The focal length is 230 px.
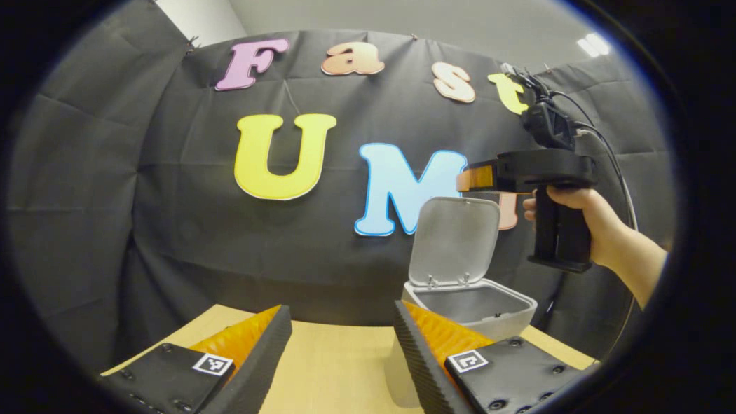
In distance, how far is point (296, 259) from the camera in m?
0.687

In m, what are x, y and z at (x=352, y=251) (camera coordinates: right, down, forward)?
(-0.047, 0.166, 0.716)

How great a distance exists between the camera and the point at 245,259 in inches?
25.97

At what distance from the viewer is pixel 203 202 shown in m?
0.636

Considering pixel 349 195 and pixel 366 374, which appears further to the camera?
pixel 349 195

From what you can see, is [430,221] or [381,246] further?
[381,246]

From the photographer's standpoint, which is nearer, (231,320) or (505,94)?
(231,320)

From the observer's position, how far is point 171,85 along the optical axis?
0.588 metres

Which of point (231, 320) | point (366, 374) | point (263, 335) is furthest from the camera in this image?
point (231, 320)

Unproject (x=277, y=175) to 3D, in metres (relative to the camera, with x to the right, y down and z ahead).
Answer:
(-0.290, -0.118, 0.677)

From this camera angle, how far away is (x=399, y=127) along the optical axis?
28.14 inches

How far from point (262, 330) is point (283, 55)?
102.5 centimetres

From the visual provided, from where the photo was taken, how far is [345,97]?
0.715 m

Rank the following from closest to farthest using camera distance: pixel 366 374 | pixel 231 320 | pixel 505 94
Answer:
pixel 366 374 < pixel 231 320 < pixel 505 94

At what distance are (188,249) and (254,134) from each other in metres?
0.543

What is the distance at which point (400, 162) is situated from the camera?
2.323 feet

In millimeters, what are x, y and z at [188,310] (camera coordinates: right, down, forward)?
(-735, 504, 614)

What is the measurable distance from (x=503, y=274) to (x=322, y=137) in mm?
937

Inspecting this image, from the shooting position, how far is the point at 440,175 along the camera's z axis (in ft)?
2.387

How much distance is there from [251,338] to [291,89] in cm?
86.1

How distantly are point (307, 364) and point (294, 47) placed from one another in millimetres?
1294

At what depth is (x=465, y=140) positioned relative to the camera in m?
0.760

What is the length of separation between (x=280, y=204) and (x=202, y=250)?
1.207 ft
